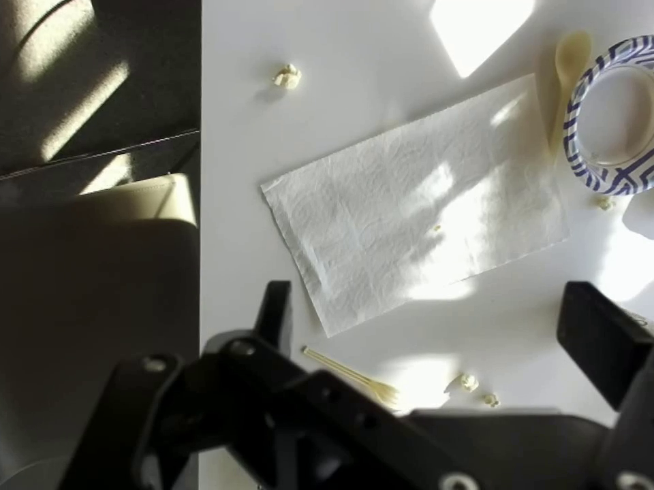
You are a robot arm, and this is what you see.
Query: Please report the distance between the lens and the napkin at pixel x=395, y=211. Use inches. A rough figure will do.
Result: That's 20 in.
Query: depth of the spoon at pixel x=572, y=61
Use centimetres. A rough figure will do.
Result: Looks like 48 cm.
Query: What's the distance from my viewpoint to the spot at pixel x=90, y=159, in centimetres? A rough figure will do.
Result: Close to 117 cm.
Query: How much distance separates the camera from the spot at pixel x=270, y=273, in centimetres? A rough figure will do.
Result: The depth is 50 cm.
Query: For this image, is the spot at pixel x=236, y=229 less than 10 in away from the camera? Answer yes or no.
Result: No
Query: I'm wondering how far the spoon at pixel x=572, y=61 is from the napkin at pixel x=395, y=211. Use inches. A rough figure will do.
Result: Somewhere around 9 in.
